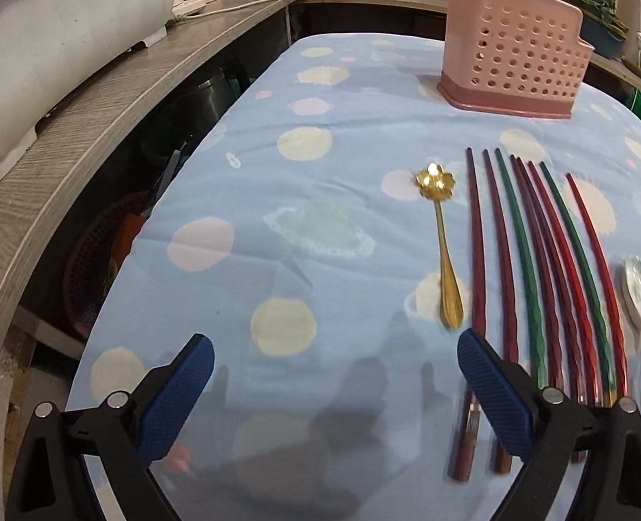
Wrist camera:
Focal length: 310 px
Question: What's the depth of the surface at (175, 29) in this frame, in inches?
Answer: approx. 13.2 inches

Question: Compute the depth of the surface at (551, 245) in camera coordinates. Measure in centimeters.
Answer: approx. 16.9 centimeters

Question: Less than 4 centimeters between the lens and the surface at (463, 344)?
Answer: no

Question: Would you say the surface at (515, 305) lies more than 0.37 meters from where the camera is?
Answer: no

